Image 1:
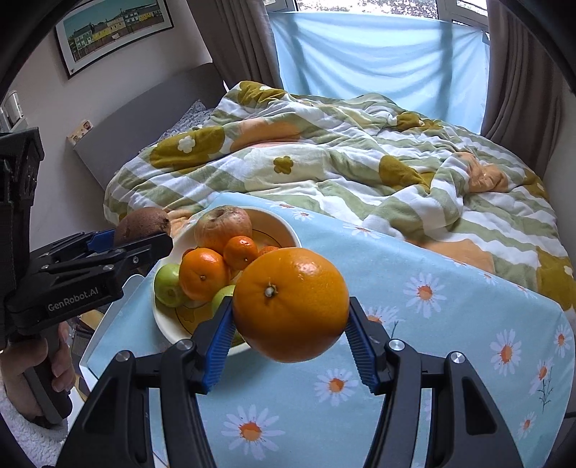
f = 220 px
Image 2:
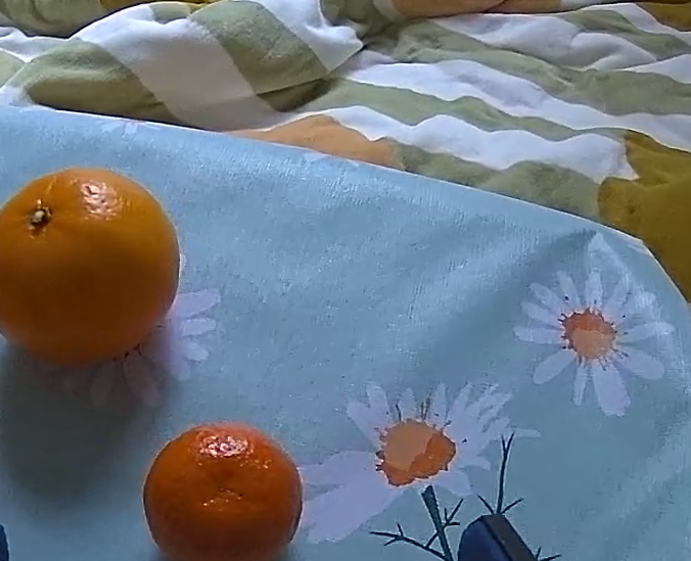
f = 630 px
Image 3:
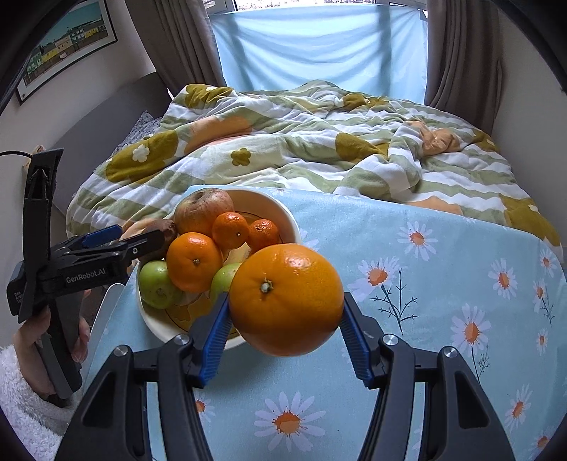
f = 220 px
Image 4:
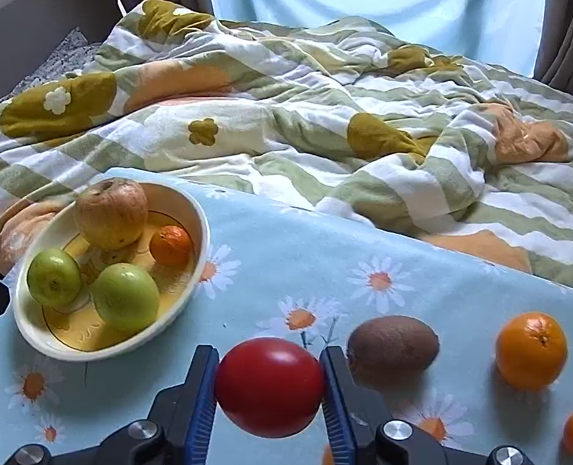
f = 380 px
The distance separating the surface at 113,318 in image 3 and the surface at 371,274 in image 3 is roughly 33 cm.
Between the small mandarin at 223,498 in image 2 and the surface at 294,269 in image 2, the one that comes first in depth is the small mandarin at 223,498 in image 2.
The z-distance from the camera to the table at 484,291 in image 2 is 21 cm.
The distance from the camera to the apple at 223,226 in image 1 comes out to 24 cm.
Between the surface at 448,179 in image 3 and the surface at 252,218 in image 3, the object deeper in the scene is the surface at 448,179 in image 3.
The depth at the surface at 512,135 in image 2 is 49 cm.
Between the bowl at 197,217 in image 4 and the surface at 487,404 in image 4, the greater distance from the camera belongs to the bowl at 197,217 in image 4.
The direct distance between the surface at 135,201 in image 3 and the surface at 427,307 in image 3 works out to 83 cm.
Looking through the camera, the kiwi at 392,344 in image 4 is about 24 cm away.
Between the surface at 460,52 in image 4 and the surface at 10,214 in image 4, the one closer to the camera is the surface at 10,214 in image 4.
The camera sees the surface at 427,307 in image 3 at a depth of 18 cm.
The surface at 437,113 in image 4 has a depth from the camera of 80 cm.
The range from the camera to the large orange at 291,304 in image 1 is 9 cm.
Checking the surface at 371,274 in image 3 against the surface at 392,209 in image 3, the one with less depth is the surface at 371,274 in image 3.
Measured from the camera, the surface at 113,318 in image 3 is 22 cm away.
